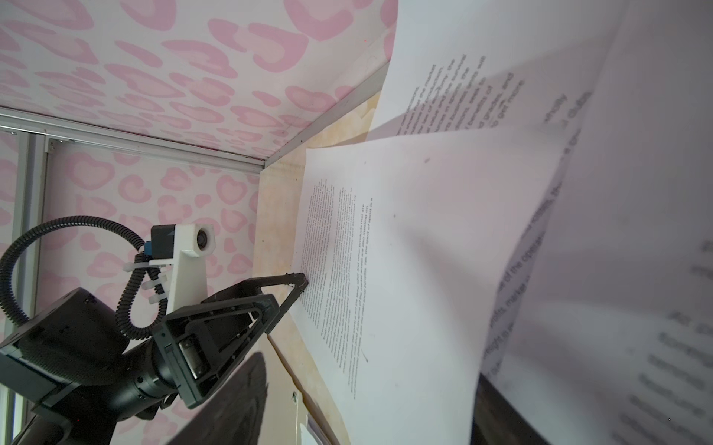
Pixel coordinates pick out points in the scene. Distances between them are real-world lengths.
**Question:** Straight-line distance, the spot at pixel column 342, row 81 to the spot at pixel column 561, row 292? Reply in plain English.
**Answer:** Straight-line distance, the spot at pixel column 342, row 81 to the spot at pixel column 561, row 292: 24.7 cm.

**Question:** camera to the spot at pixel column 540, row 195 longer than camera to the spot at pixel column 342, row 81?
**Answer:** no

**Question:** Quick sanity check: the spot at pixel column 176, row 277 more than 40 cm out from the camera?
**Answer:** no

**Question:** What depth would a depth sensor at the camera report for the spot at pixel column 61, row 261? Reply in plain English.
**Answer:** The depth of the spot at pixel column 61, row 261 is 50.0 cm.

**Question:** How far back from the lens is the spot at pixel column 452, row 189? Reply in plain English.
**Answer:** Relative to the camera, the spot at pixel column 452, row 189 sits at a depth of 13.1 cm.

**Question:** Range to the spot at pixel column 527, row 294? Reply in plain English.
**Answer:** In this image, the depth of the spot at pixel column 527, row 294 is roughly 9.8 cm.

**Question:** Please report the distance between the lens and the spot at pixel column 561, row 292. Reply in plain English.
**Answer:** The spot at pixel column 561, row 292 has a depth from the camera of 8.9 cm.

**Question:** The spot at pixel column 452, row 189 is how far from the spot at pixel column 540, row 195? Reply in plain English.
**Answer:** Taking depth into account, the spot at pixel column 540, row 195 and the spot at pixel column 452, row 189 are 4.1 cm apart.

